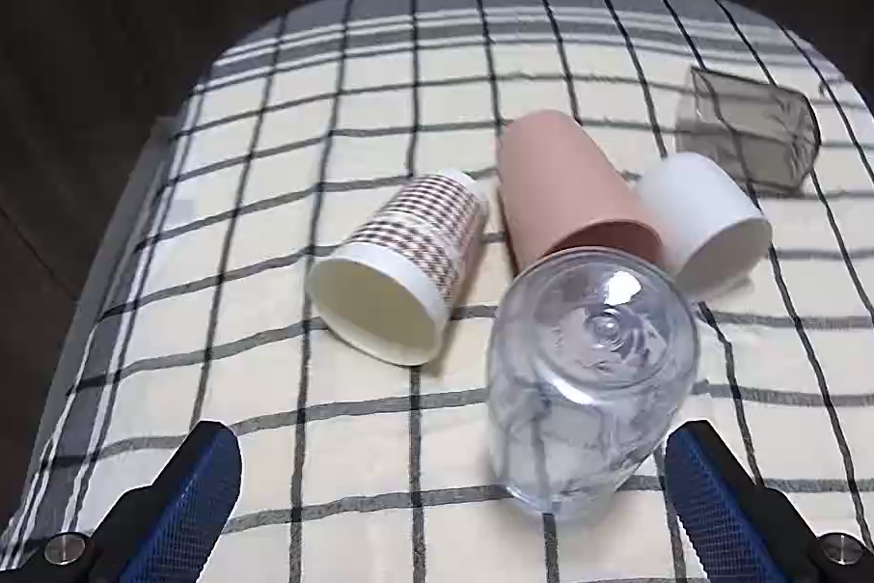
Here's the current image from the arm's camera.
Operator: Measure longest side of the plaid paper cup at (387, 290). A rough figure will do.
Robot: 10 cm.
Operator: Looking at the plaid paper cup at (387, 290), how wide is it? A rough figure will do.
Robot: 6 cm.
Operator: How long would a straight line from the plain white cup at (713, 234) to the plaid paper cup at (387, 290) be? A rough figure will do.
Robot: 16 cm.
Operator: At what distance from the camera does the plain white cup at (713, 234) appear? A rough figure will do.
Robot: 27 cm.
